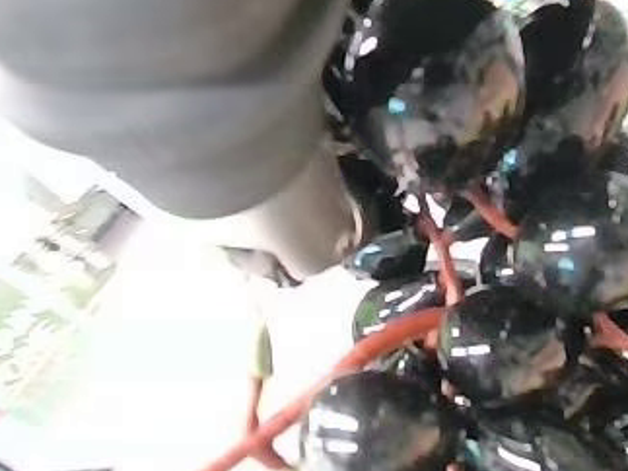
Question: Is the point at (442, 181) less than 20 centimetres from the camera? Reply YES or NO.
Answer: YES

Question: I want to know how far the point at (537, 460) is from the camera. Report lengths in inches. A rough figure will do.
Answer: 4 inches

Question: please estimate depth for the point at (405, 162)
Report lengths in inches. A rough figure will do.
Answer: 4 inches

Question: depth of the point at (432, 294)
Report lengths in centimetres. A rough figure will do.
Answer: 12 centimetres

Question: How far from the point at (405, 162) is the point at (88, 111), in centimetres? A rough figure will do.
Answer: 4 centimetres

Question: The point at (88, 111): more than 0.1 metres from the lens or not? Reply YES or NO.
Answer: NO

